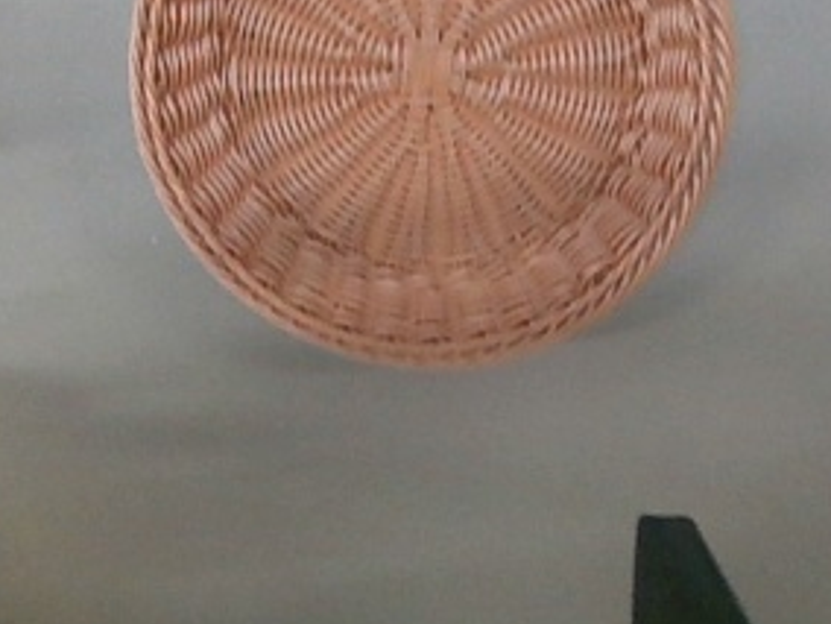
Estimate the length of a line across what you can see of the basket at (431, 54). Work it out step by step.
True span ~ 29.0 cm
Opposite edges: (133, 64), (732, 64)
Span in pixels = 732 - 133 = 599 px
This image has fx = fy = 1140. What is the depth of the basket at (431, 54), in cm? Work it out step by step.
Depth = focal length * true span / span in pixels = 1140 * 29.0 / 599 = 55.2 cm
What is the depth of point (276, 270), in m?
0.591
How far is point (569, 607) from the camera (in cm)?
66.3
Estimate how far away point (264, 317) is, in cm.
63.9
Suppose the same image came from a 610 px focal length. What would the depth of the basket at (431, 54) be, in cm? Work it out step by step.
Depth = focal length * true span / span in pixels = 610 * 29.0 / 599 = 29.5 cm
